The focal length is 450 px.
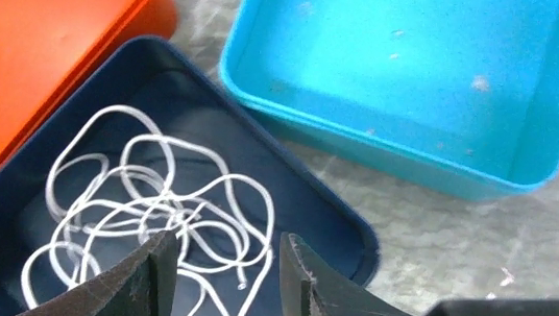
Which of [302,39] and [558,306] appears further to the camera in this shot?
[302,39]

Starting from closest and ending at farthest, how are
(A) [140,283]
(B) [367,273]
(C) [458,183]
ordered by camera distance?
(A) [140,283], (B) [367,273], (C) [458,183]

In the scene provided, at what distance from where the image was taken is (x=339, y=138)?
0.809ft

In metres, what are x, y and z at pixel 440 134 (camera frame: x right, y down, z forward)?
(0.101, -0.015, 0.294)

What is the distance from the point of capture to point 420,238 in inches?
11.23

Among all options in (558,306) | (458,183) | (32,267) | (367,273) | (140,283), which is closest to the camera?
(558,306)

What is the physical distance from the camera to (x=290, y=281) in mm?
103

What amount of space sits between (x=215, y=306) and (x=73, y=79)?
0.512 feet

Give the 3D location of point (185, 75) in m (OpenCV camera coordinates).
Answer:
(-0.063, -0.054, 0.297)

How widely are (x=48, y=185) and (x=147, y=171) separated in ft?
0.20

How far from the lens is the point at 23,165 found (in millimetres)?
247

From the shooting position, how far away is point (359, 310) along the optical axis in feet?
0.26

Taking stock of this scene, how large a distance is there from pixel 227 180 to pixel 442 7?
180 millimetres

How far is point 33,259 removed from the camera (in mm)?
271

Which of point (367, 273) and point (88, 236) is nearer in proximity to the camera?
point (367, 273)

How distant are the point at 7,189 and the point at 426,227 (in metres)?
0.25

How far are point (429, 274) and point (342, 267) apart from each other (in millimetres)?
54

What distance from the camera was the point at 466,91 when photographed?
29.9cm

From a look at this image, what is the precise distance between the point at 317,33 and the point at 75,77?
0.508ft

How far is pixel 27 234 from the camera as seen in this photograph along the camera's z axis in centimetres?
28.1

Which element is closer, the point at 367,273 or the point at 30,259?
the point at 367,273

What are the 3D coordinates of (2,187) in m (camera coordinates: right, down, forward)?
(-0.158, 0.016, 0.245)

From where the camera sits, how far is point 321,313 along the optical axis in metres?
0.08
